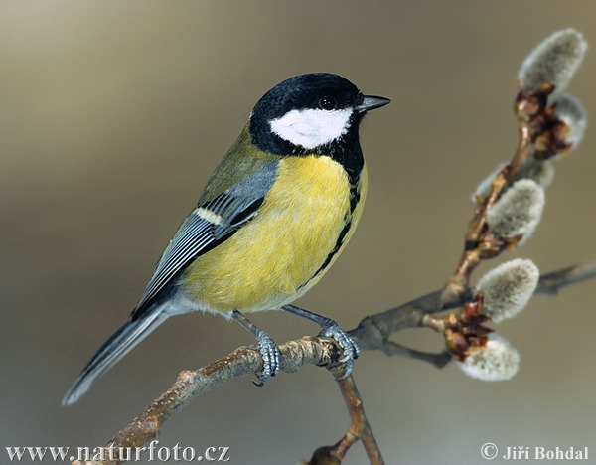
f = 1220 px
the bird near x=262, y=222 depth value (cm)	36
